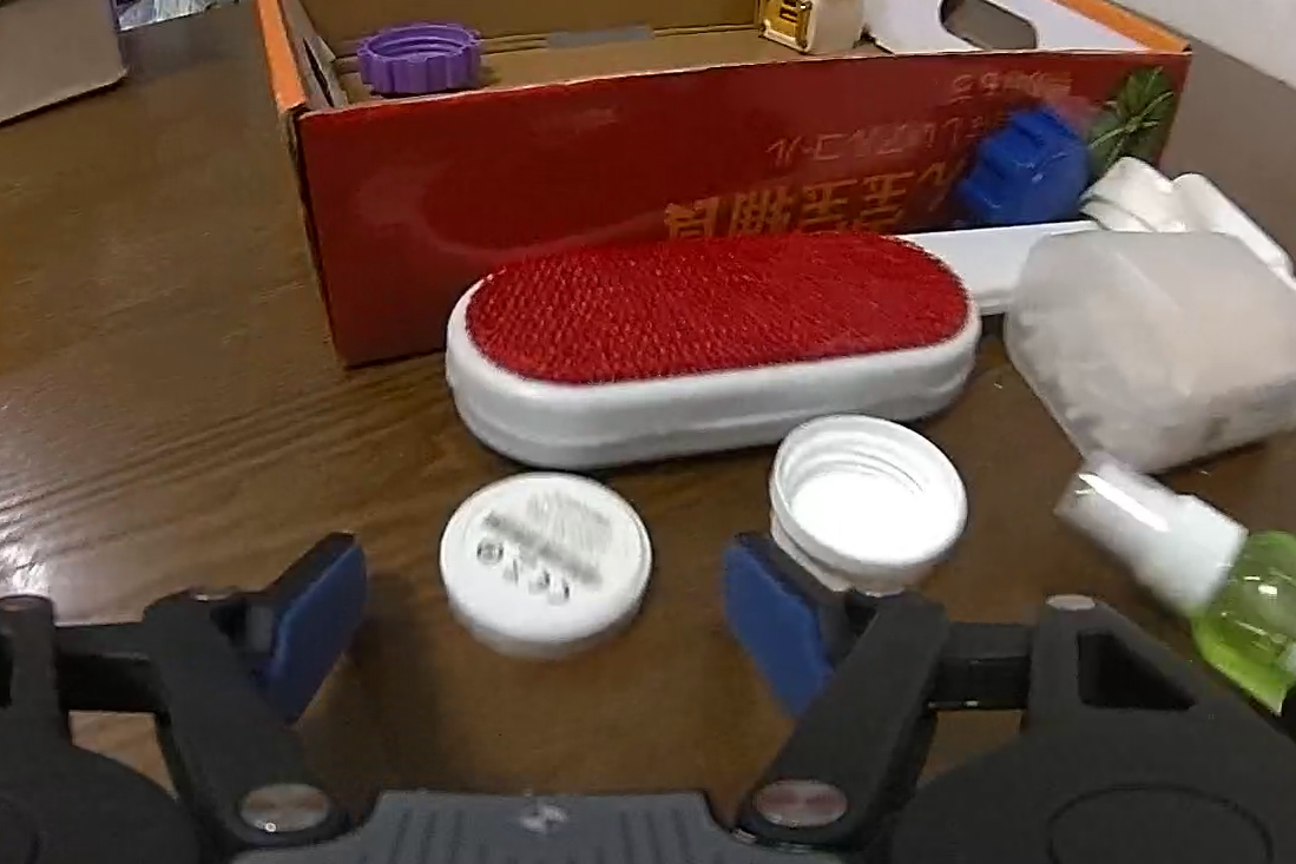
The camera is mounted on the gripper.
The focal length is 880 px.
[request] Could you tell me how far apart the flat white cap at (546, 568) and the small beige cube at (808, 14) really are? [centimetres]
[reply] ~34.0 cm
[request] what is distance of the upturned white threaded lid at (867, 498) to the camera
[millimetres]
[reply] ~164 mm
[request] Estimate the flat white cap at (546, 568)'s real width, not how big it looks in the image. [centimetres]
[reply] ~4.0 cm
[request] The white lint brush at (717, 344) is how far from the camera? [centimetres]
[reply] ~18.5 cm
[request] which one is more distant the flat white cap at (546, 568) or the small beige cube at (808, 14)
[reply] The small beige cube
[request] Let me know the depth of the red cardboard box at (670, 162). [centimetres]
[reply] ~21.2 cm
